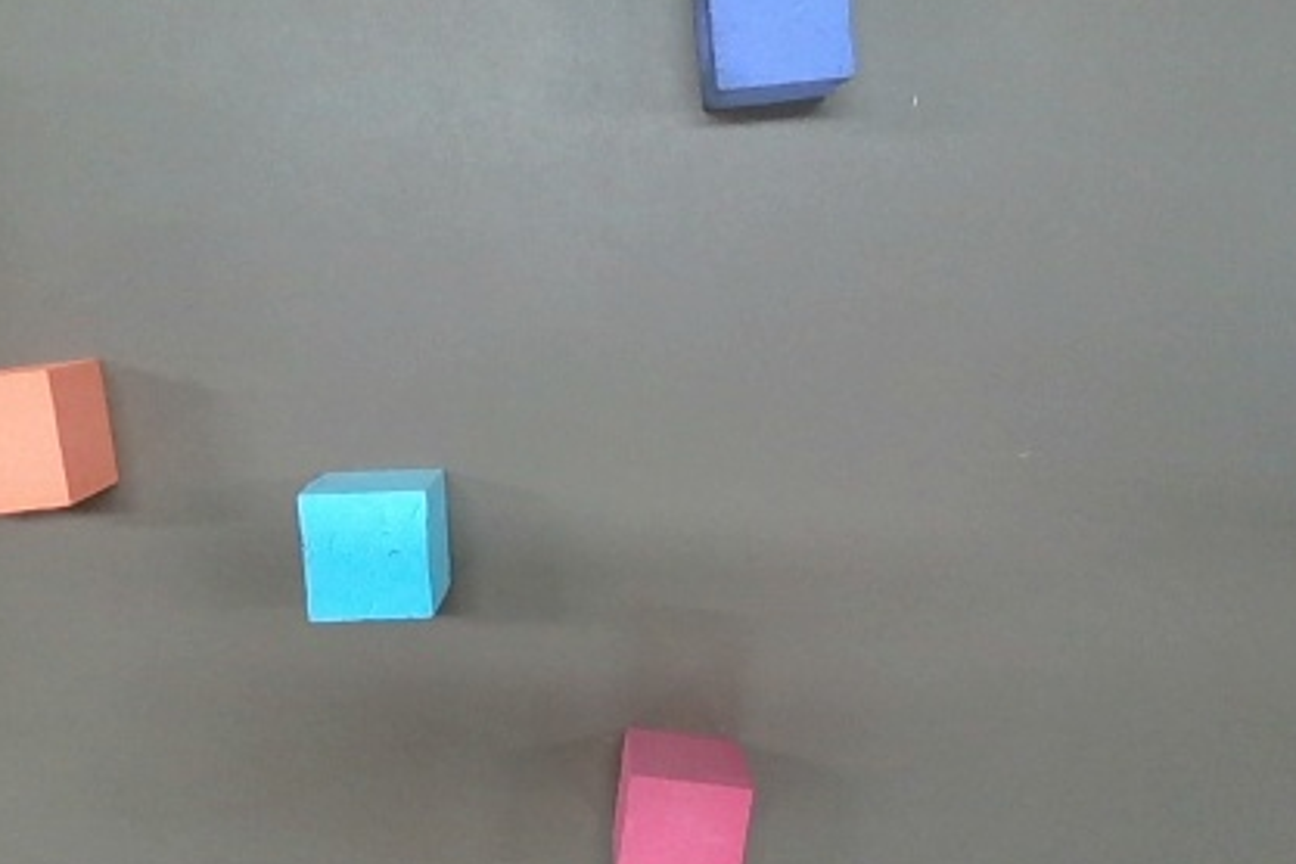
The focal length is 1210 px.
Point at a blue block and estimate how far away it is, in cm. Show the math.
Position in the image: (775, 41)
Endpoints: (698, 28), (850, 14)
Size in pixels = √((850 - 698)² + (28 - 14)²) = 153 px
Real size ≈ 6.3 cm
Distance from the camera = focal length × real size / size in pixels = 1210 × 6.3 / 153 = 49.8 cm
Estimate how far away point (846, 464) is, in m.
0.59
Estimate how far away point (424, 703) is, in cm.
61.9
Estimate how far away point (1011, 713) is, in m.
0.62
